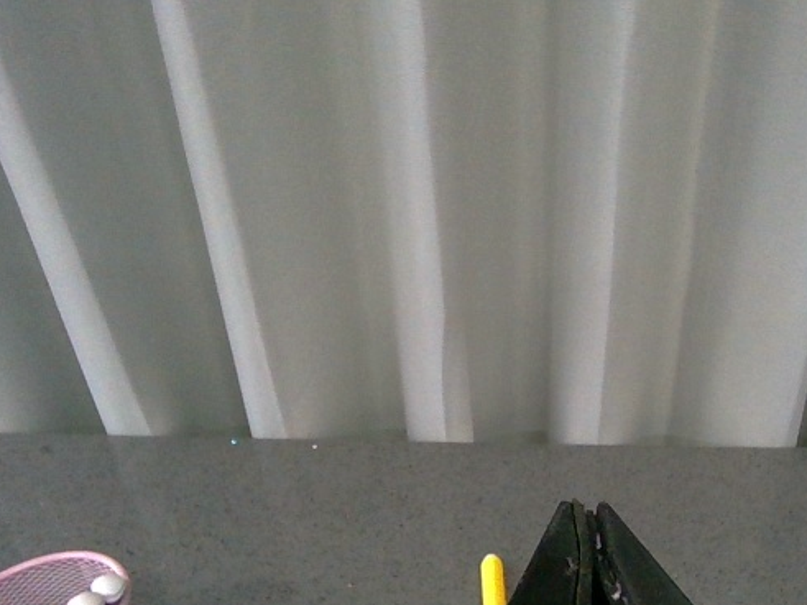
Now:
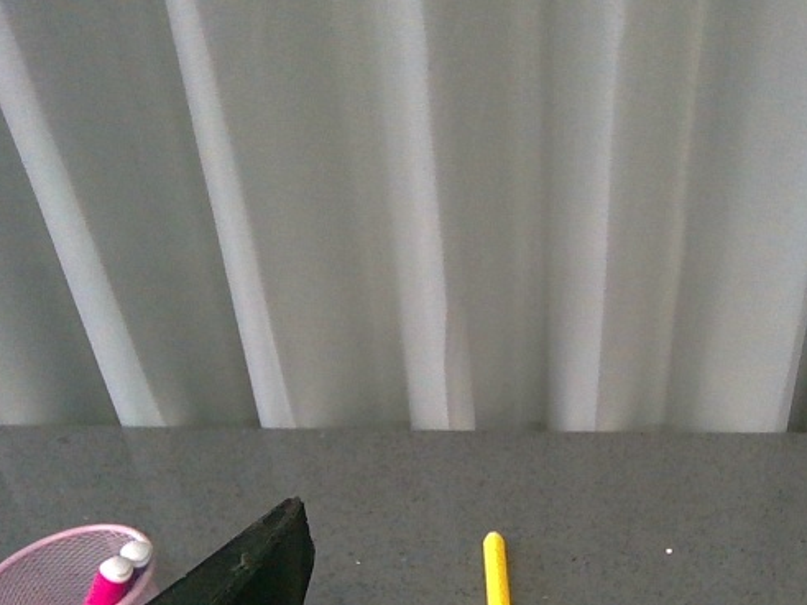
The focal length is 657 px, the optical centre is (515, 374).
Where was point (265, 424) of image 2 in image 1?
[255, 434]
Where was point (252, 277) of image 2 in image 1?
[241, 283]
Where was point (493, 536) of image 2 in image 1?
[492, 558]
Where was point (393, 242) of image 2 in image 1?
[389, 247]
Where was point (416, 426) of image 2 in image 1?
[412, 437]
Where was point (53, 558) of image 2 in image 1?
[22, 587]
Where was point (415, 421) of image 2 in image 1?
[411, 431]
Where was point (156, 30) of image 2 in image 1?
[140, 23]
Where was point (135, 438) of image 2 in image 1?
[120, 447]
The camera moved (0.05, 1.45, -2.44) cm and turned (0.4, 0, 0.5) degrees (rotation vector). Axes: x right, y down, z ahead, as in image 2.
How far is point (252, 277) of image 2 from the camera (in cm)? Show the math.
Match in image 1: (241, 283)
Lens distortion: small
Without the rotation = (241, 283) rotated by (-0.4, 0, -0.5) degrees = (240, 290)
Disparity in y = 290 - 277 = 13 px
Pixels from centre = 290 - 374 = -84 px
Depth = (focal length * move down - pixels from centre * move ahead) / disparity = (657 * 1.45 - (-84) * (-2.44)) / 13 = (952.65 - 204.96) / 13 = 747.69 / 13 = 57.5 cm
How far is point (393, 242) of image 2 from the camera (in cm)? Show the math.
Match in image 1: (389, 247)
Lens distortion: small
Without the rotation = (389, 247) rotated by (-0.4, 0, -0.5) degrees = (388, 253)
Disparity in y = 253 - 242 = 11 px
Pixels from centre = 253 - 374 = -121 px
Depth = (focal length * move down - pixels from centre * move ahead) / disparity = (657 * 1.45 - (-121) * (-2.44)) / 11 = (952.65 - 295.24) / 11 = 657.41 / 11 = 59.8 cm
